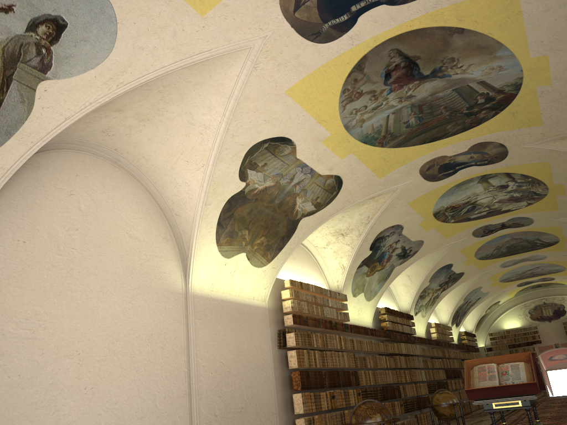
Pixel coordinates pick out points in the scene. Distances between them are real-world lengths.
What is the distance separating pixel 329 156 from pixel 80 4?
6748 millimetres

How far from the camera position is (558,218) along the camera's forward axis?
1951 centimetres

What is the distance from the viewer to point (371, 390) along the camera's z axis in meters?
16.5

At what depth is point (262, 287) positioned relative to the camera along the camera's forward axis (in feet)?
43.2

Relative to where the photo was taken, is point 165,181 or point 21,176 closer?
point 21,176

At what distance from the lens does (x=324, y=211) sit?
45.4ft

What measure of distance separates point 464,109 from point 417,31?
3340mm

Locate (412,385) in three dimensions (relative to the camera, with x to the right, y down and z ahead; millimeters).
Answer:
(5391, 6805, 20469)

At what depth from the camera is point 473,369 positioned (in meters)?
9.61

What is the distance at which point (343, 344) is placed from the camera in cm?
1563

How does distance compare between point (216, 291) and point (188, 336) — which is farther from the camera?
point (216, 291)

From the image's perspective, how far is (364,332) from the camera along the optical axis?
57.1 feet

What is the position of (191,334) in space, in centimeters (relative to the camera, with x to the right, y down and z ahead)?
(-195, 239, 1044)

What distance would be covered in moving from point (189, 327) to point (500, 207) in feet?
42.9

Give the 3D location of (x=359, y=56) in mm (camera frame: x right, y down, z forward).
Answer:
(1428, -3107, 9206)

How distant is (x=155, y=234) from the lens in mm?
10428

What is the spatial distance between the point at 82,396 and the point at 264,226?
592 cm

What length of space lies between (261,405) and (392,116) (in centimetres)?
755

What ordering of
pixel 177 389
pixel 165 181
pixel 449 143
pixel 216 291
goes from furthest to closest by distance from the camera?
1. pixel 449 143
2. pixel 216 291
3. pixel 165 181
4. pixel 177 389

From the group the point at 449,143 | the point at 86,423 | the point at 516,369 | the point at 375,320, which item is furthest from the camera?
the point at 375,320

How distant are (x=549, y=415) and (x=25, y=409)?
60.9ft

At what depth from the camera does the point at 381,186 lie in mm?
14295
